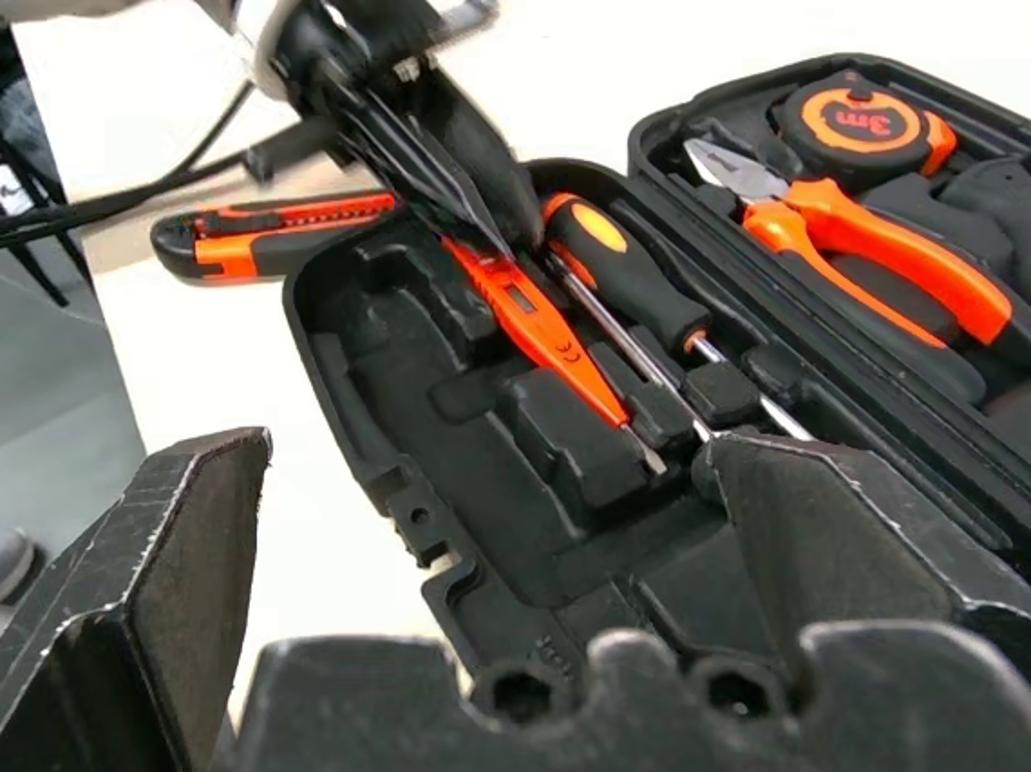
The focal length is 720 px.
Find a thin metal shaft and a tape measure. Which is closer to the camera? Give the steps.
Thin metal shaft: pixel (784, 420), depth ≈ 21.3 cm
Tape measure: pixel (852, 131), depth ≈ 27.8 cm
Compare the depths: 21.3 < 27.8
Closer: thin metal shaft
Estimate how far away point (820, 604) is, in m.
0.076
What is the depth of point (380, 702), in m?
0.049
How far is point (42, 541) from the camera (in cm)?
116.4
